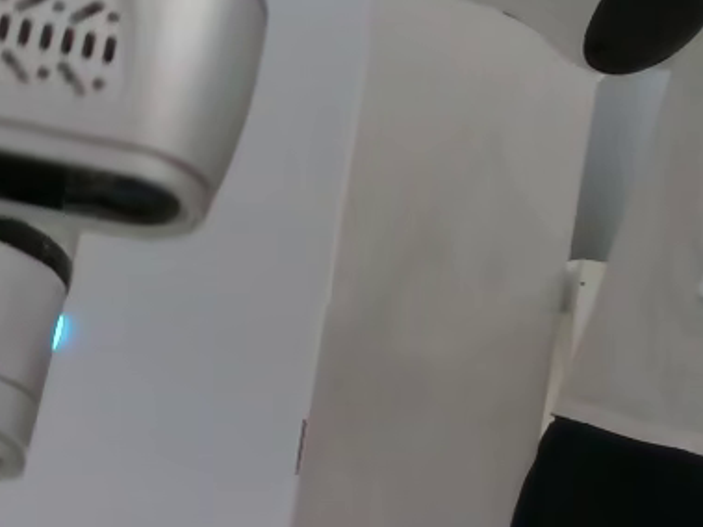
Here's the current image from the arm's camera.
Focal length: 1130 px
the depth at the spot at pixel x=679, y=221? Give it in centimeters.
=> Depth: 91 centimeters.
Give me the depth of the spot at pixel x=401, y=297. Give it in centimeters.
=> I'd say 180 centimeters.
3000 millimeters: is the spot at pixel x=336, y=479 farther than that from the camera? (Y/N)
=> N.
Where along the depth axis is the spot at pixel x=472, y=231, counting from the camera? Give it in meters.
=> The spot at pixel x=472, y=231 sits about 1.81 meters away.
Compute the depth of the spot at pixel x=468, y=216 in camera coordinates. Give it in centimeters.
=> The spot at pixel x=468, y=216 sits about 180 centimeters away.
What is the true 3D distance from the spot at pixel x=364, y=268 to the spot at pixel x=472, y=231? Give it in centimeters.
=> About 20 centimeters.
